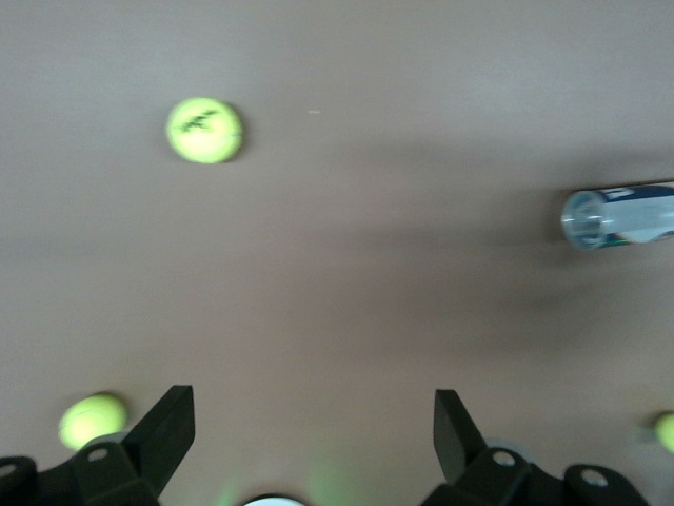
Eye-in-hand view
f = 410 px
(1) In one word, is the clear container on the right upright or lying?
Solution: Lying
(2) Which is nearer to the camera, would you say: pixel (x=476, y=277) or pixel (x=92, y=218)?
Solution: pixel (x=92, y=218)
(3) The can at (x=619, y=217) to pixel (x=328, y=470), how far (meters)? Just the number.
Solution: 0.555
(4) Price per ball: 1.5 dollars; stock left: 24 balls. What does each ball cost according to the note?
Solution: 1.5 dollars
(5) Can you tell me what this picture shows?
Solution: Black gripper fingers reach in over a plain grey surface with three yellow-green tennis balls, a clear container with a blue label, and a pale round object partly visible at the bottom edge.
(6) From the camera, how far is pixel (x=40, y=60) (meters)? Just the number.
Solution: 0.426
